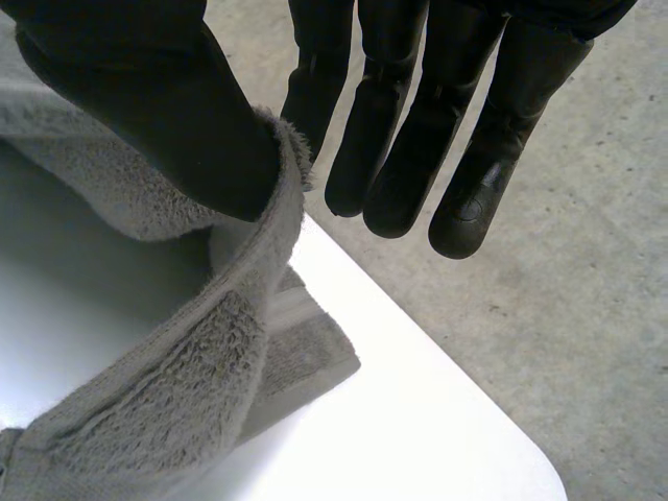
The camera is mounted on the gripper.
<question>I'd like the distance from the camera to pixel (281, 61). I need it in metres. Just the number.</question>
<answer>0.694</answer>
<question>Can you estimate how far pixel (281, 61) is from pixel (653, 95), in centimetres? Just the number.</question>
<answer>54.2</answer>
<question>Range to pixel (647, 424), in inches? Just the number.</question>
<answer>22.7</answer>
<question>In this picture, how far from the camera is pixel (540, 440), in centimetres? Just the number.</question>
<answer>63.0</answer>
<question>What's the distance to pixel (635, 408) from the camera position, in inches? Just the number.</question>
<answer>22.8</answer>
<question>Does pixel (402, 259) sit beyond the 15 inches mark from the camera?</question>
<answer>Yes</answer>
